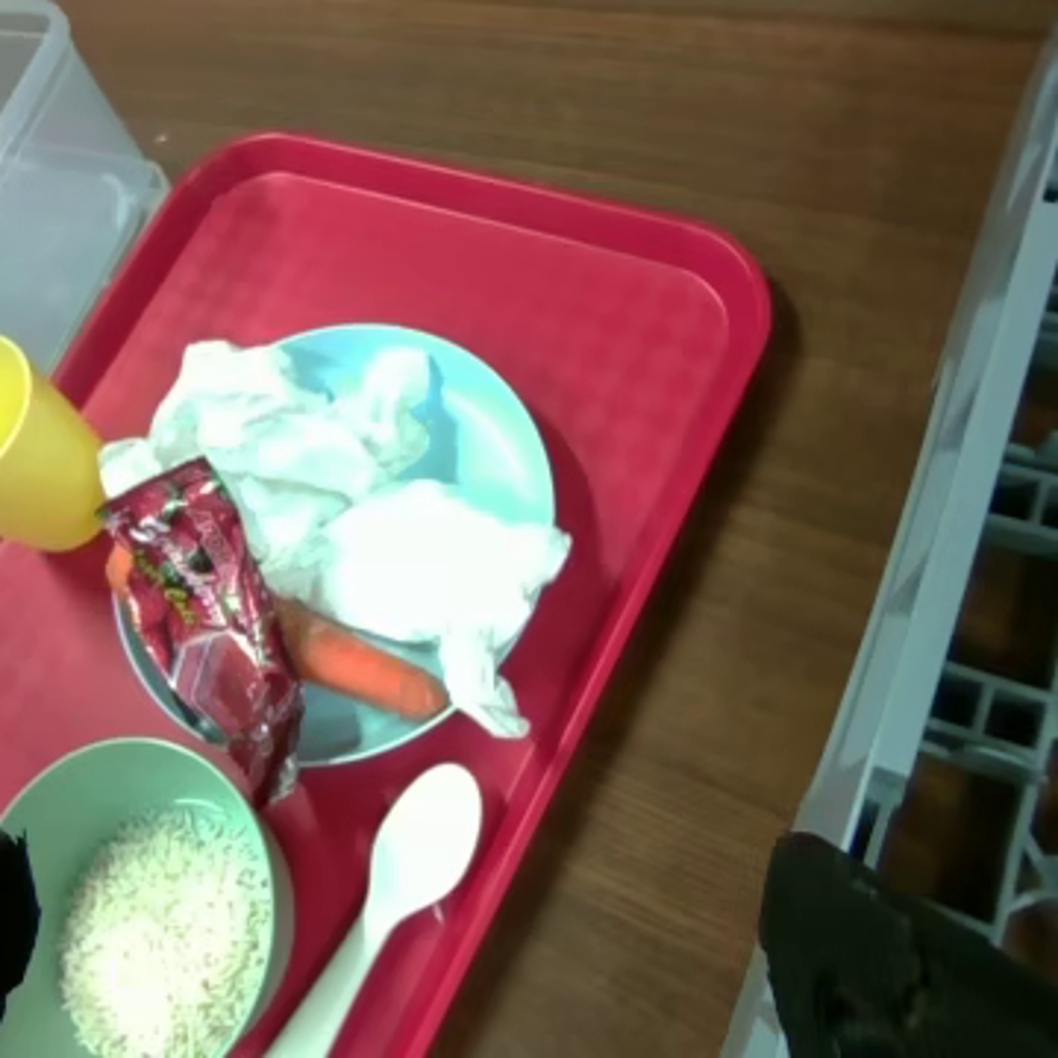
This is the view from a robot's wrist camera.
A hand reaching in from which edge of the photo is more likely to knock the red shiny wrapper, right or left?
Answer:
Left
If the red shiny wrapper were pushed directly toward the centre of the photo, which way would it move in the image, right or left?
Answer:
Right
